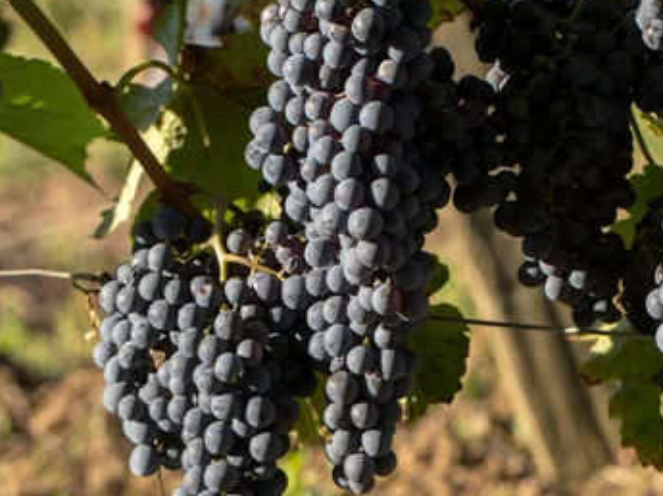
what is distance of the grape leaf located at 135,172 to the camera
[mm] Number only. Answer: 1061
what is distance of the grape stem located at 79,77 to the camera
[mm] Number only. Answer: 979
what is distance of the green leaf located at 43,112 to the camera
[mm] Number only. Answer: 1117
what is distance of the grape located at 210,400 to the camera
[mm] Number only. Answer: 895
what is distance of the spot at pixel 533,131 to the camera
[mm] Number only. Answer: 864
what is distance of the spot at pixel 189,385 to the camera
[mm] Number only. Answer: 909
